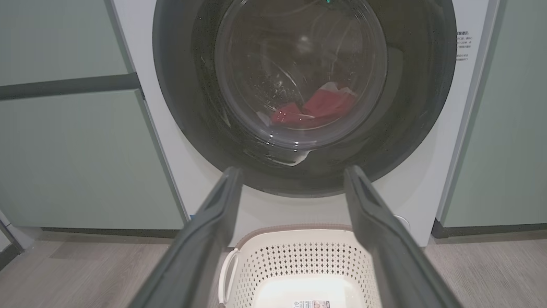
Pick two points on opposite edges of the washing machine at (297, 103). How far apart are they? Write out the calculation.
Actual size ≈ 64.0 cm
Edges: (147, 103), (469, 103)
Size in pixels = 469 − 147 = 322 px
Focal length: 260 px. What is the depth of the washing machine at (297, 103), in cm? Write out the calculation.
Distance from the camera = focal length × actual size ÷ size in pixels = 260 × 64.0 ÷ 322 = 51.7 cm
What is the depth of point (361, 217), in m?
0.083
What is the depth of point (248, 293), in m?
0.589
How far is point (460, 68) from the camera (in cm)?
44.9
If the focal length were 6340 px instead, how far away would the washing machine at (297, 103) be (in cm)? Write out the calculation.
Distance from the camera = focal length × actual size ÷ size in pixels = 6340 × 64.0 ÷ 322 = 1260.1 cm
